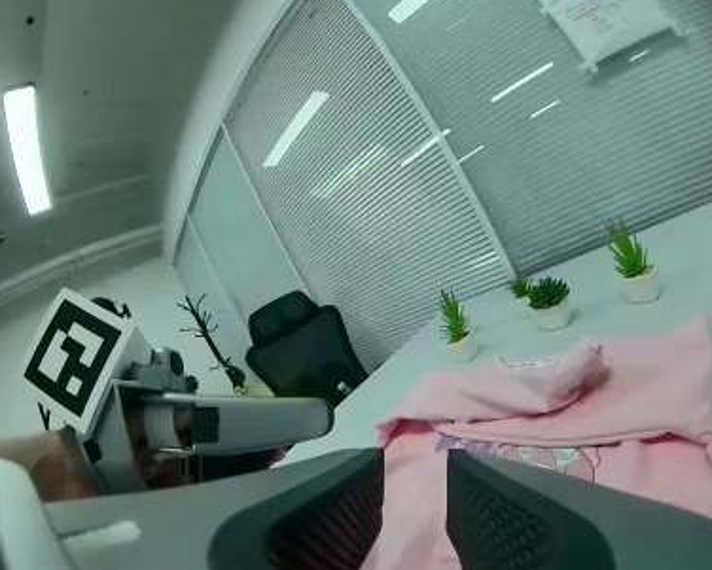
Tell me the distance from the viewpoint to the surface at column 347, row 339. 4.8 ft
Tell me the distance from the viewpoint to the surface at column 502, row 161. 2.7 ft
Tell me the distance from the viewpoint to the surface at column 381, row 315. 4.6 ft
Tell me the distance from the viewpoint to the surface at column 495, row 216. 3.0 ft
Tell me the distance from the viewpoint to the surface at column 267, row 65. 4.6 ft
Tell me the distance from the viewpoint to the surface at column 319, row 339. 4.7 ft
How far does the camera sit from the surface at column 214, row 415? 0.5 ft
